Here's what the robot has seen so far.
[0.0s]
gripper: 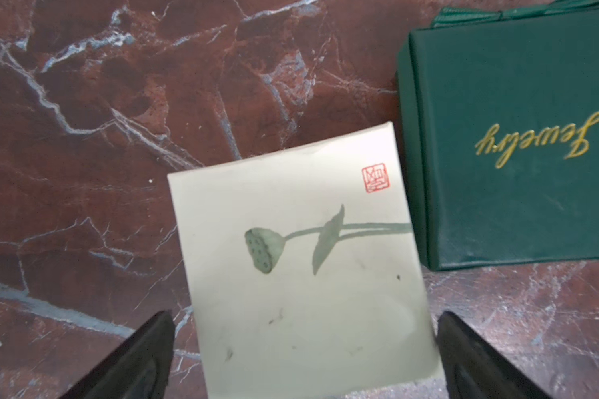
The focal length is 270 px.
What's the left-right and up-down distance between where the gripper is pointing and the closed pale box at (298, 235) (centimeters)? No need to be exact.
0 cm to the left; 3 cm up
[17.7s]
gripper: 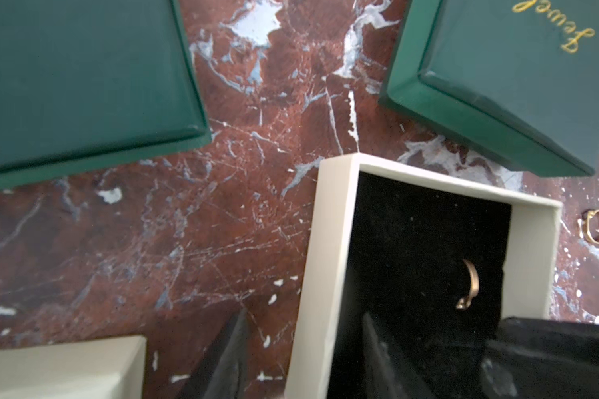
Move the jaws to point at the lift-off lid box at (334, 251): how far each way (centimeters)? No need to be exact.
1 cm to the right; 3 cm up
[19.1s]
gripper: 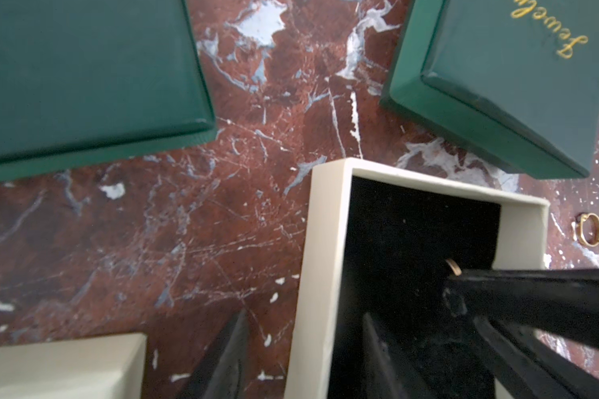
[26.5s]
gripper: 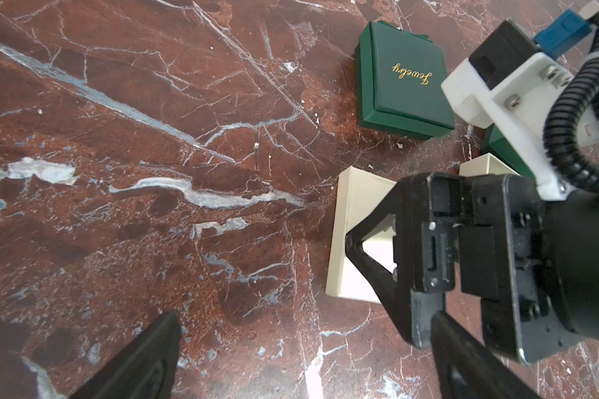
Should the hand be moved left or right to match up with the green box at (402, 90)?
right
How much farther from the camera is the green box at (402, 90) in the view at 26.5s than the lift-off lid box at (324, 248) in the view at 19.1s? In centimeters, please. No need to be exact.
14 cm
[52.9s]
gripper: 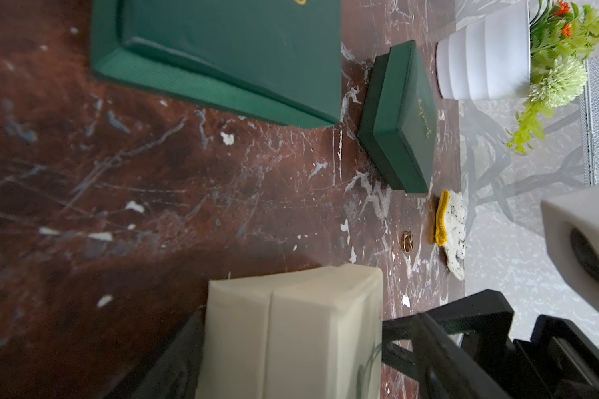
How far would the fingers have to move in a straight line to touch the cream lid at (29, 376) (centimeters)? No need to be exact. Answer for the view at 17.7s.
8 cm
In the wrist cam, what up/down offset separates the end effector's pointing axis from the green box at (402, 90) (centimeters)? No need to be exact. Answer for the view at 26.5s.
5 cm up
